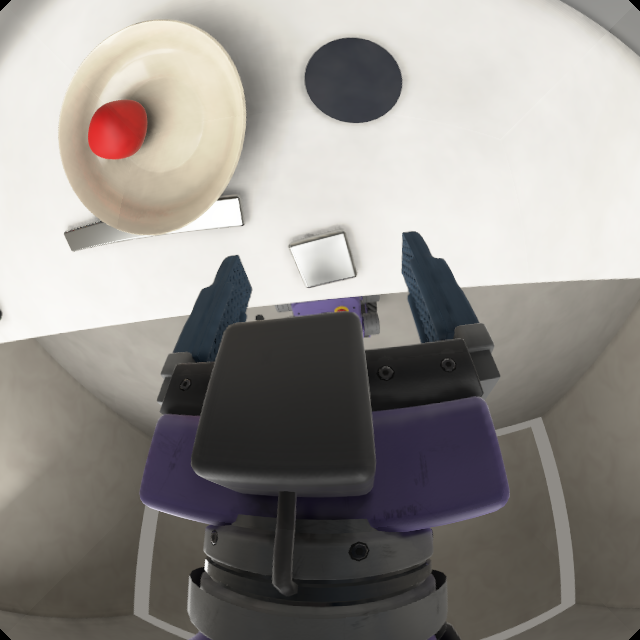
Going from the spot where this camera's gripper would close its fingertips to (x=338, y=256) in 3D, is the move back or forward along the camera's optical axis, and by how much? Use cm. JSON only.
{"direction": "forward", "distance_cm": 8.7}

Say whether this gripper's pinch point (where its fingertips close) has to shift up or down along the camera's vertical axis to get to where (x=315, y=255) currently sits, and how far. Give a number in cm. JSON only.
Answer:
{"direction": "up", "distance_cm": 2.5}

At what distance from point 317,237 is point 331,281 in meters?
0.050

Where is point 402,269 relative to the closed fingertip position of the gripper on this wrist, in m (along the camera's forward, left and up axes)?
(-0.001, -0.048, -0.004)

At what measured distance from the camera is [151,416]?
277.9 cm

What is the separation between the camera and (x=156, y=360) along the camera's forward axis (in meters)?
1.840

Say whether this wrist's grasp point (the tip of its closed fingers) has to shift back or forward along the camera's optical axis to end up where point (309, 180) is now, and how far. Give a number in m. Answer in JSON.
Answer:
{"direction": "forward", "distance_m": 0.043}

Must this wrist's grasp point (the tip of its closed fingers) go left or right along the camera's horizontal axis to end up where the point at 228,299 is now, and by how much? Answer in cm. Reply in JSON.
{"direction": "left", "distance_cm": 4.6}

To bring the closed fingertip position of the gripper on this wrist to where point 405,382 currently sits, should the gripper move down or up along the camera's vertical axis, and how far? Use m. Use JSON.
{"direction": "down", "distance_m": 0.051}

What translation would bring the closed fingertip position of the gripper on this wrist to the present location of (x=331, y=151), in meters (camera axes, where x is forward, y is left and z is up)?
(0.025, -0.008, 0.096)

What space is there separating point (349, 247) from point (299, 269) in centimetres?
5.2

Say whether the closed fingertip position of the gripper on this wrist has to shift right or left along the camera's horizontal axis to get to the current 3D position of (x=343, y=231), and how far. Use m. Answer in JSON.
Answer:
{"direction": "right", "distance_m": 0.020}

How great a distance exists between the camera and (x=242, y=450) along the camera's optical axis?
0.038 m

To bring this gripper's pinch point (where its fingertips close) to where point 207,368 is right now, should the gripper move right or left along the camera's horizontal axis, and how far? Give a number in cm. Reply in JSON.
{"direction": "left", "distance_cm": 3.7}

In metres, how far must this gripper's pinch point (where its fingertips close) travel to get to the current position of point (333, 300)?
0.702

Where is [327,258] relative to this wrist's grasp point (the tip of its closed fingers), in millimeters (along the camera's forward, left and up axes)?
(89, -6, 22)

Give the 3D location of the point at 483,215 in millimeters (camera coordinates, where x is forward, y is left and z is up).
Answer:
(209, -156, 100)

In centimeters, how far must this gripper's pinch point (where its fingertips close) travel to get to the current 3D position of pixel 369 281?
12.9

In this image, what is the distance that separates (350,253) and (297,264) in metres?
0.051

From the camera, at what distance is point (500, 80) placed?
116mm
